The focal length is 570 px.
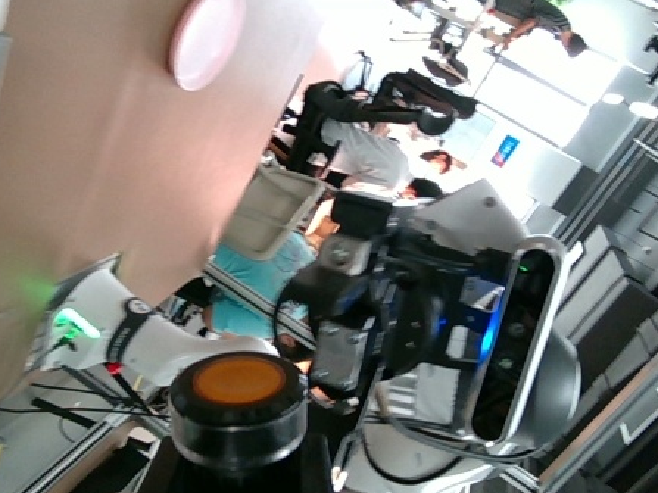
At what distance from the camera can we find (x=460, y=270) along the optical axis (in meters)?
0.349

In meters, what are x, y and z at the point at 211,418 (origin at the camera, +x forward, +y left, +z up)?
(0.133, 0.028, -0.041)

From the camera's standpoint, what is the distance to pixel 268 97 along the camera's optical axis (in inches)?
58.28

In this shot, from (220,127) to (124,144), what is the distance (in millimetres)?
371

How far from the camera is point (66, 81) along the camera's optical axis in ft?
2.351

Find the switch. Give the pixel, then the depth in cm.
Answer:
[231, 436], 13.2 cm

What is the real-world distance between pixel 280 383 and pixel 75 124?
2.475 feet

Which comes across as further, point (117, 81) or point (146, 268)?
point (146, 268)

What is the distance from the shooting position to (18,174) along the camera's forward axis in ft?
2.382

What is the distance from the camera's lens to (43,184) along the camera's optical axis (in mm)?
790

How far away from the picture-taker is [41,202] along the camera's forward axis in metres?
0.808

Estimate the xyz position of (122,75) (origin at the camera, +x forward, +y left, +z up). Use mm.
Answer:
(823, 306, 254)

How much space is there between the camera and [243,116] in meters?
1.383

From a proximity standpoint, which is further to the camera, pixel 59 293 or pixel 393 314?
pixel 59 293

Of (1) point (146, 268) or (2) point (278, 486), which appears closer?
(2) point (278, 486)

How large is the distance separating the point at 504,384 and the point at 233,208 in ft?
4.779

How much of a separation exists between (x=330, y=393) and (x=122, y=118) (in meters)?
0.708

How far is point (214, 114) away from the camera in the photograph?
121.3 cm
